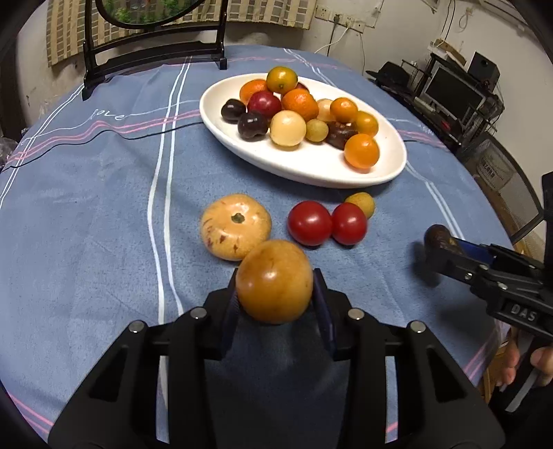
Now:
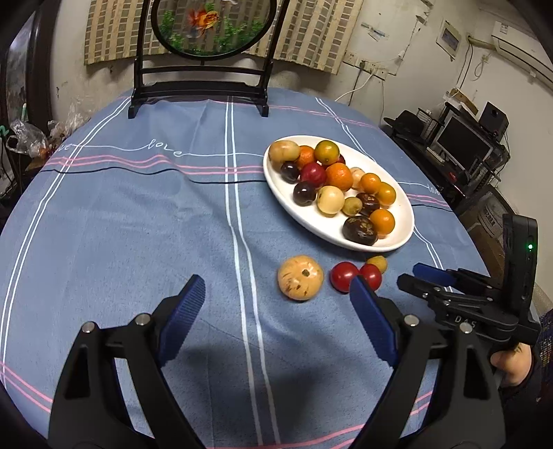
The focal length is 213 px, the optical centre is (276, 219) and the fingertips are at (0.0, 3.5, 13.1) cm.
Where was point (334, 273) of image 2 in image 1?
[292, 218]
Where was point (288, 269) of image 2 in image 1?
[209, 214]
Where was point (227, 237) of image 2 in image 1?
[144, 186]
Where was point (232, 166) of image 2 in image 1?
[173, 115]
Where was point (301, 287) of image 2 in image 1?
[227, 240]
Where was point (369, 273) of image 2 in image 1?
[346, 216]
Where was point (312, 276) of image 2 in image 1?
[248, 223]
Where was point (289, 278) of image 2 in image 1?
[209, 227]
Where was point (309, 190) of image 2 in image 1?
[257, 120]
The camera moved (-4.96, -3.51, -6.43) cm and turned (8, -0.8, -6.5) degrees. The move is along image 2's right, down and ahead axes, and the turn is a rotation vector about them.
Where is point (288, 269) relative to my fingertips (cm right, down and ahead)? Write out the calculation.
Same point in image 1: (209, 214)
Lens distortion: small
Without the rotation = (209, 214) rotated by (-8, 0.8, 6.5) degrees = (211, 236)
Parallax in x = 211 − 288 = -77 px
Pixels from centre = 211 − 276 = -65 px
Depth = (focal length × move right − pixels from centre × move ahead) / parallax = (213 × (-4.96) − (-65) × (-6.43)) / (-77) = (-1056.48 − 417.95) / (-77) = -1474.43 / (-77) = 19.1 cm
Right of the camera = (x − centre x) × depth / focal length = (288 − 276) × 19.1 / 213 = 1.1 cm
Down from the camera = (y − centre y) × depth / focal length = (269 − 219) × 19.1 / 213 = 4.5 cm
Offset = (right, down, depth) − fingertips = (1.1, 4.5, 19.1) − (0.0, 3.5, 13.1) = (1.1, 1.0, 6.0) cm
If I closed now, would that point be between the fingertips? no
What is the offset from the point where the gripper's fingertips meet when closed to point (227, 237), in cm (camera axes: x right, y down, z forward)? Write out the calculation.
Same point in image 1: (144, 186)
Lens distortion: too large to triangulate
Depth ≈ 21.5 cm
Right of the camera = (x − centre x) × depth / focal length = (227 − 276) × 21.5 / 213 = -4.9 cm
Down from the camera = (y − centre y) × depth / focal length = (237 − 219) × 21.5 / 213 = 1.8 cm
Offset = (right, down, depth) − fingertips = (-4.9, 1.8, 21.5) − (0.0, 3.5, 13.1) = (-4.9, -1.7, 8.4) cm
If I closed now, would that point be between the fingertips? no
